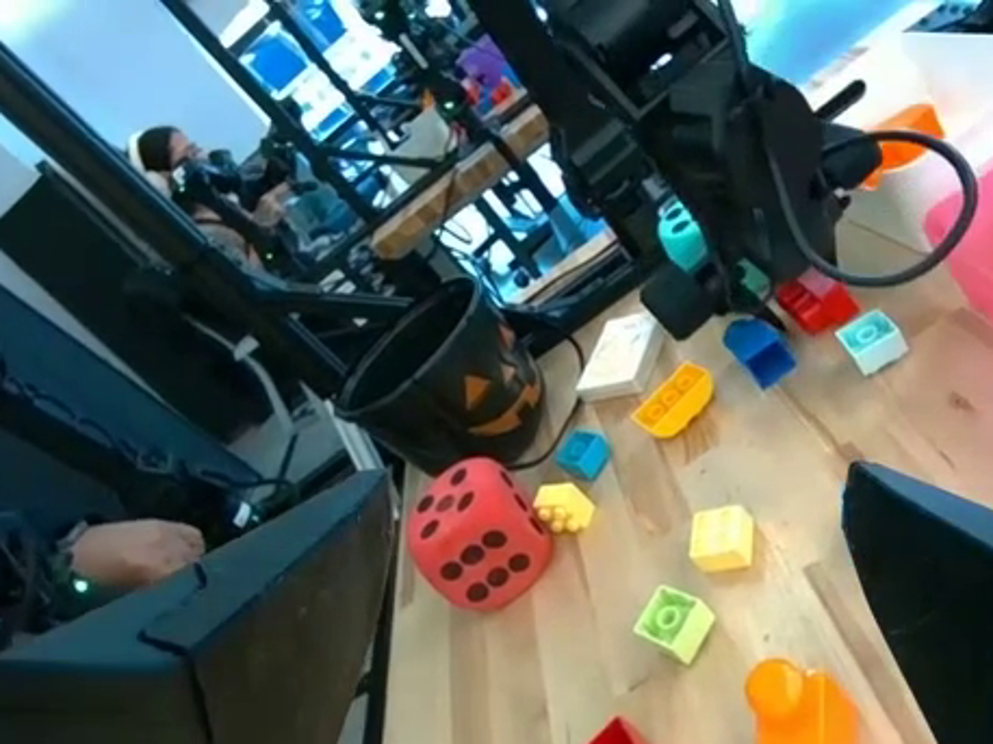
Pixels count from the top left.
**From the wrist camera's point of view, how high or low is the orange block @ (798, 701) relative to the gripper's aim (meters)? Just the number. Use signs: + is up.**
-0.173

**Say whether the arm needs to shift left or right to align with the orange block @ (798, 701).**
right

**Moving forward 0.2 meters along where it's aimed, does the hand stay short of the orange block @ (798, 701)?**
No

